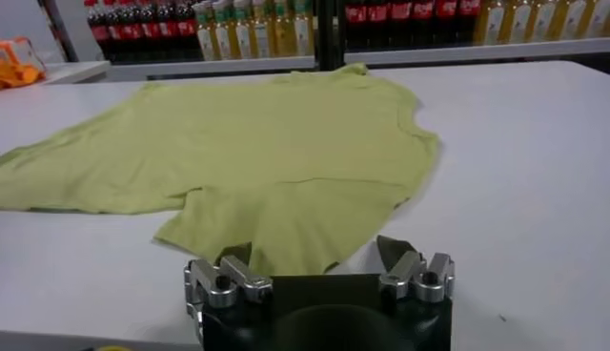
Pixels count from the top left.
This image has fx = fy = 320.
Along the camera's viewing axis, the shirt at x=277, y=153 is 0.376 metres out.
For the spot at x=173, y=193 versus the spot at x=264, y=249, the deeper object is the spot at x=173, y=193.
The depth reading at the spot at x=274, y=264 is 0.222 metres.
